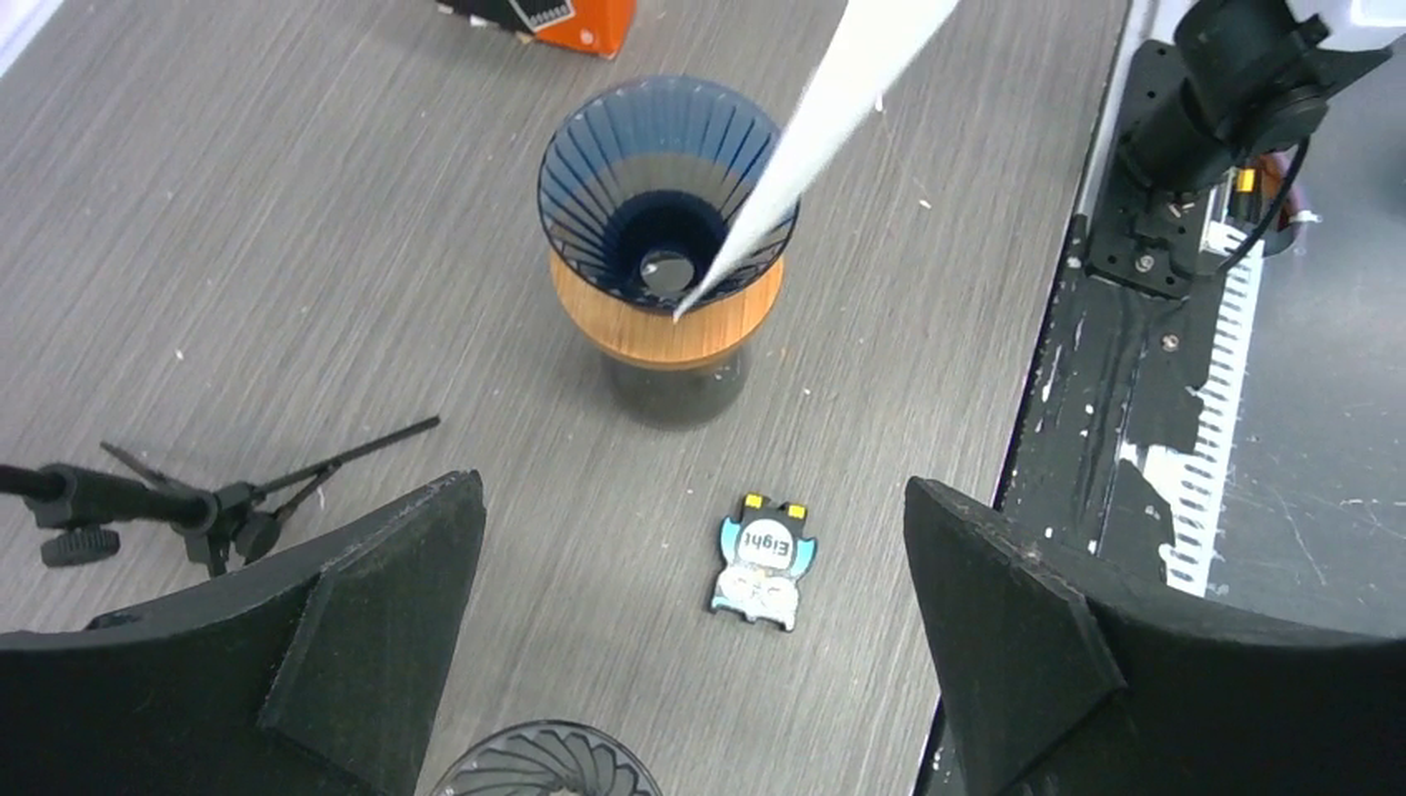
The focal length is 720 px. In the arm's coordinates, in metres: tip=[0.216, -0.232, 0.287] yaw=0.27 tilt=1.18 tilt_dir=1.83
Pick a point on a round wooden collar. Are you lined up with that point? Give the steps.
Round wooden collar: at (657, 344)
Where the gripper would land if lowered straight down: (683, 579)
Error right in the picture: about -0.012 m
Error up in the picture: about 0.083 m
Picture right, in the arm's axes = (cos(yaw), sin(yaw)) = (cos(0.27), sin(0.27)) = (0.964, 0.267)
Picture up, in the arm's axes = (-sin(yaw), cos(yaw)) = (-0.267, 0.964)
Move = error right * picture right + error up * picture up = -0.012 * (0.964, 0.267) + 0.083 * (-0.267, 0.964) = (-0.034, 0.077) m
Goal = tip + move = (0.216, -0.232) + (-0.034, 0.077) = (0.182, -0.155) m
Distance to move = sqrt((-0.034)^2 + 0.077^2) = 0.084 m
Lined up (within 0.02 m)? 0.084 >= 0.02, so no
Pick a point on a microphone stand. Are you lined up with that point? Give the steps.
Microphone stand: at (80, 498)
Where the gripper would land if lowered straight down: (683, 579)
Error right in the picture: about -0.223 m
Error up in the picture: about 0.017 m
Picture right, in the arm's axes = (cos(yaw), sin(yaw)) = (cos(0.27), sin(0.27)) = (0.964, 0.267)
Picture up, in the arm's axes = (-sin(yaw), cos(yaw)) = (-0.267, 0.964)
Move = error right * picture right + error up * picture up = -0.223 * (0.964, 0.267) + 0.017 * (-0.267, 0.964) = (-0.220, -0.043) m
Goal = tip + move = (0.216, -0.232) + (-0.220, -0.043) = (-0.004, -0.275) m
Distance to move = sqrt((-0.220)^2 + (-0.043)^2) = 0.224 m
Lined up (within 0.02 m)? 0.224 >= 0.02, so no
